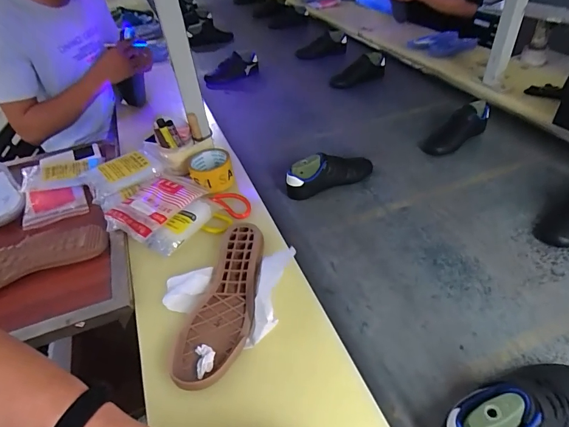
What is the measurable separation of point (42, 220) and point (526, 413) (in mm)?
844

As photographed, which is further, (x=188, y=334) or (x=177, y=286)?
(x=177, y=286)

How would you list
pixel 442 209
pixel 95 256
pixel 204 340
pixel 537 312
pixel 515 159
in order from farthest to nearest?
pixel 515 159, pixel 442 209, pixel 95 256, pixel 537 312, pixel 204 340

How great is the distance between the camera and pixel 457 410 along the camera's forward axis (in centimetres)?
44.5

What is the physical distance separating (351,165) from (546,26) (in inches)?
34.62

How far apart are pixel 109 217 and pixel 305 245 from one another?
380 millimetres

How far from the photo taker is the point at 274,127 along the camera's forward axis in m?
1.173

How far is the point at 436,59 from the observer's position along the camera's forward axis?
4.218ft

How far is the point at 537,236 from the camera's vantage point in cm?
70.5

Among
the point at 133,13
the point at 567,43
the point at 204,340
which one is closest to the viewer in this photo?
the point at 204,340

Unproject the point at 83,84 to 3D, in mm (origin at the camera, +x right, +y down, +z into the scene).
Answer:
(-569, -364, 1059)

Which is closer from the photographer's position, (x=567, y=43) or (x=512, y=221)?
(x=512, y=221)

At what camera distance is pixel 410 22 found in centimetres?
152.8

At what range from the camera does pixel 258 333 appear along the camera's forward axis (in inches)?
20.29

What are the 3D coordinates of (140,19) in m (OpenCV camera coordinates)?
(-0.636, -0.856, 1.651)

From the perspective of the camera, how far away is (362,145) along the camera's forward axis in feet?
3.315

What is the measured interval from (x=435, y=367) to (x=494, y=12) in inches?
65.21

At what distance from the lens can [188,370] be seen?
0.497 metres

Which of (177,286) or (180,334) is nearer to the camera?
(180,334)

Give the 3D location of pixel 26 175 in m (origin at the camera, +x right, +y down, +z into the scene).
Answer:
(-0.566, -0.083, 0.821)

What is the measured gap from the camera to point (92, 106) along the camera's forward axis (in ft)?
3.557

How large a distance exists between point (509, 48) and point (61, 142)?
49.59 inches

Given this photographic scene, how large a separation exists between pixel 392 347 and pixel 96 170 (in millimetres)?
664
